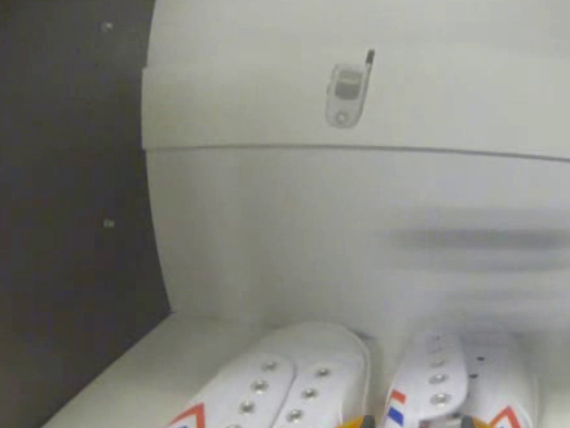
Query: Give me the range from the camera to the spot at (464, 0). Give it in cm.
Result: 22.0 centimetres or so.
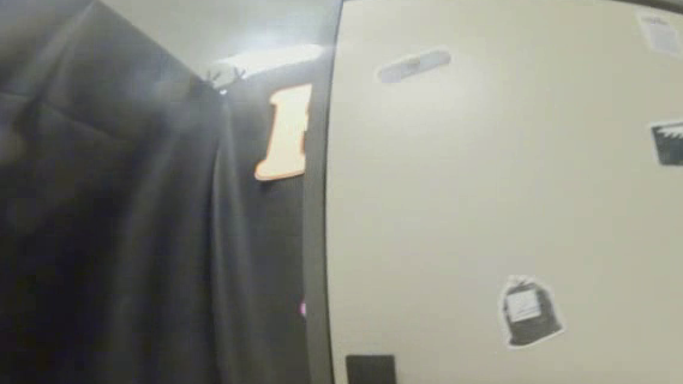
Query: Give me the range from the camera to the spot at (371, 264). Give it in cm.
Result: 24.5 centimetres or so.
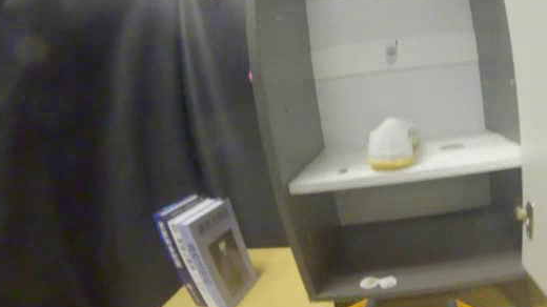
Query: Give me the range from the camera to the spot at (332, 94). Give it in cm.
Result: 69.9 centimetres or so.
